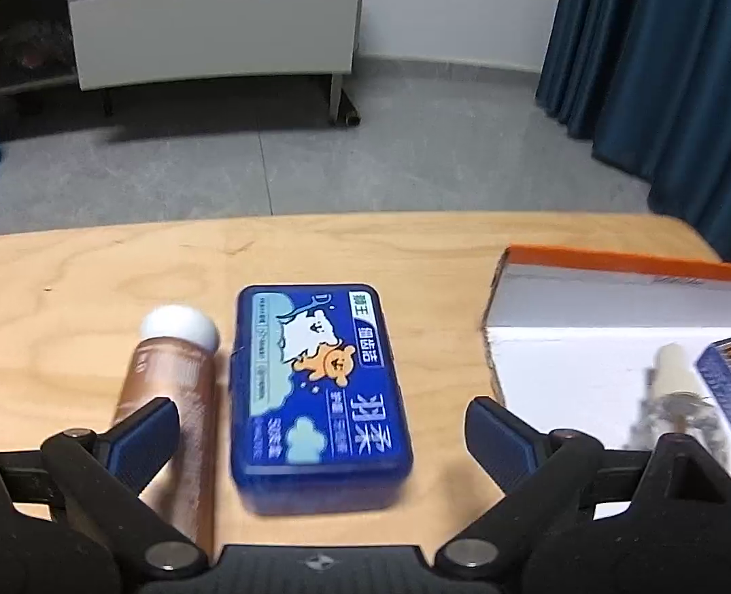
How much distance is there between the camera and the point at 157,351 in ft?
0.53

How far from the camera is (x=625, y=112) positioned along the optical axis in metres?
1.13

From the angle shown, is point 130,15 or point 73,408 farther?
point 130,15

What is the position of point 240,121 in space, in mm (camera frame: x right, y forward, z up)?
(-297, 1143, 424)

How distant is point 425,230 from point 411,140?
95.7 centimetres

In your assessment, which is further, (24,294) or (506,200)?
(506,200)

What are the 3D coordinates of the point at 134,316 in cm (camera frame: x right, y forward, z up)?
(-10.1, 20.7, -0.9)

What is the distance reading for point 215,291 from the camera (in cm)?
22.3

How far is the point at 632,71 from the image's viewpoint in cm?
106.0

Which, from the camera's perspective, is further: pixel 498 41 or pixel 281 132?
pixel 498 41

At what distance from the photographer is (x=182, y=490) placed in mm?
138

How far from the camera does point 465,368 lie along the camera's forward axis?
0.21 m

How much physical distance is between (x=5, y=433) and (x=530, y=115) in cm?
153.3

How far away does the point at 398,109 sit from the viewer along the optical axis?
130.4 centimetres

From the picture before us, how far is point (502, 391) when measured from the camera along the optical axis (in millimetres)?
200

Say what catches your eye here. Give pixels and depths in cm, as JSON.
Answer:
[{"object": "copper bottle", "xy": [194, 387], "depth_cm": 15.9}, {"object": "wooden table", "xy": [20, 314], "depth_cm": 19.7}, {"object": "blue tin", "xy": [319, 395], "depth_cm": 14.0}, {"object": "orange-rimmed box", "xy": [632, 270], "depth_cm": 19.0}]

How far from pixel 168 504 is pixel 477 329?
0.489 ft

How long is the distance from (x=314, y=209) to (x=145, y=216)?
0.31 meters
